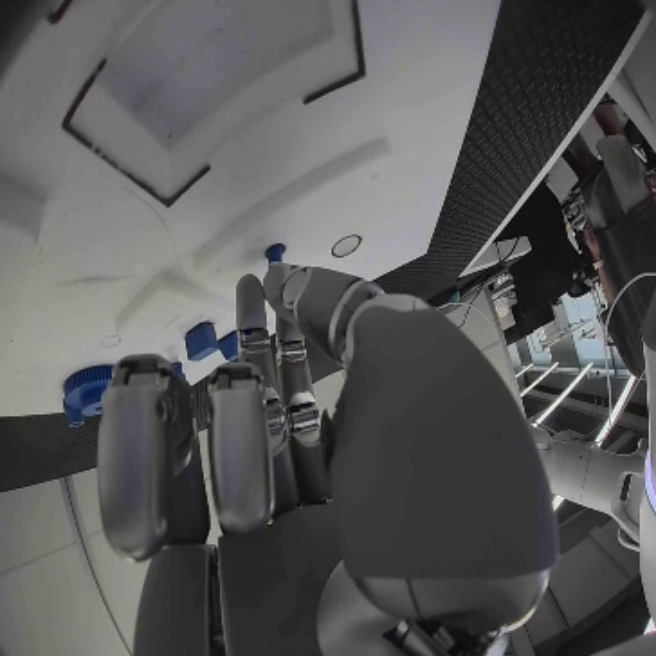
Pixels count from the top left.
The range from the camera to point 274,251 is 5.2 in.
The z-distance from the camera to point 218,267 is 5.1 in.
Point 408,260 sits 9.9 in from the camera.
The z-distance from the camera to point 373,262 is 8.6 in.
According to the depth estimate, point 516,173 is 6.5 in from the camera.
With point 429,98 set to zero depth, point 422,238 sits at 5.1 in.
